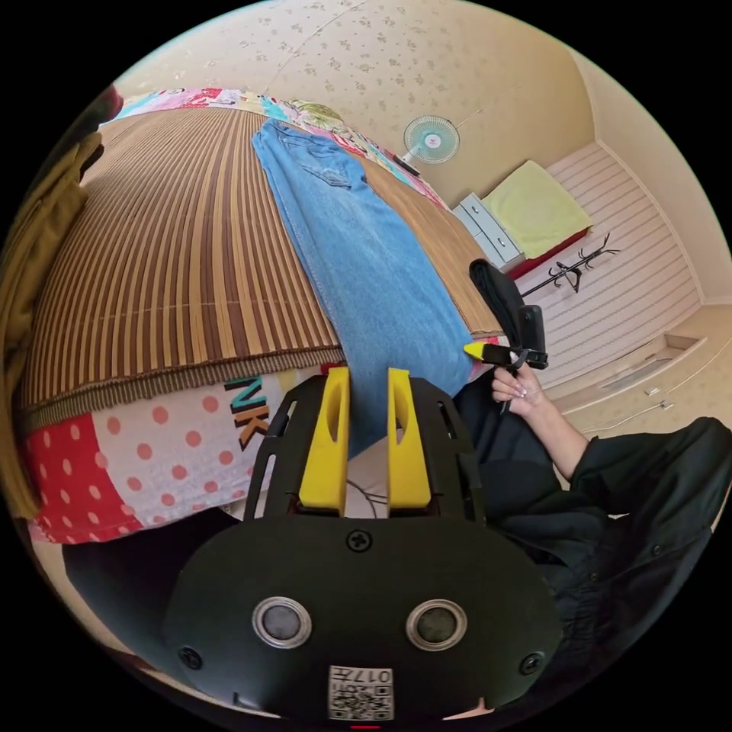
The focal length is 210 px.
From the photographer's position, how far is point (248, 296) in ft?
0.52

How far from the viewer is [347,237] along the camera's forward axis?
0.27 meters

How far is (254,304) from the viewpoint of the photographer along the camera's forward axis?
16.1 cm

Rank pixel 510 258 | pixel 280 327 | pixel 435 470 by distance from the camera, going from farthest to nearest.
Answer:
pixel 510 258
pixel 280 327
pixel 435 470

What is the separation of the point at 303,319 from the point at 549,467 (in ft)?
1.96

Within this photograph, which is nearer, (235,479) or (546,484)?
(235,479)

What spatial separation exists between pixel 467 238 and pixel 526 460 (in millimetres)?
1291

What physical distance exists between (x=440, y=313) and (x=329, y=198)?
280mm

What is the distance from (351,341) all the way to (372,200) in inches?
15.68

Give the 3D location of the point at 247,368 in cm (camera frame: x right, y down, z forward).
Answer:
(-8.8, -0.4, 14.1)

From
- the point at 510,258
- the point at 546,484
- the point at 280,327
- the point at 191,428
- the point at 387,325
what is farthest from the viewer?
the point at 510,258

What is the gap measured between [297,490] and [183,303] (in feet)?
0.52

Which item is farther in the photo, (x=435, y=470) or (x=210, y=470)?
(x=210, y=470)

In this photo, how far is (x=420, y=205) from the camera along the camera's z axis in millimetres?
781

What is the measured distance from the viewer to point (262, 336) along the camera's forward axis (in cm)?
15.6

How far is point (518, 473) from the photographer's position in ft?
1.31

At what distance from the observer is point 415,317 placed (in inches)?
11.72

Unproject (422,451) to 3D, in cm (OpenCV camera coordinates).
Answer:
(2.0, 2.9, 7.7)

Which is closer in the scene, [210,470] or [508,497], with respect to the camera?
[210,470]

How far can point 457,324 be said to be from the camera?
39.2 centimetres

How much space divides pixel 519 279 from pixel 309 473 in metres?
3.13

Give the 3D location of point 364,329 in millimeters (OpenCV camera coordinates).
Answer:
(-5, -48, 222)

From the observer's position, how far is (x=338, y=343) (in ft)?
0.67
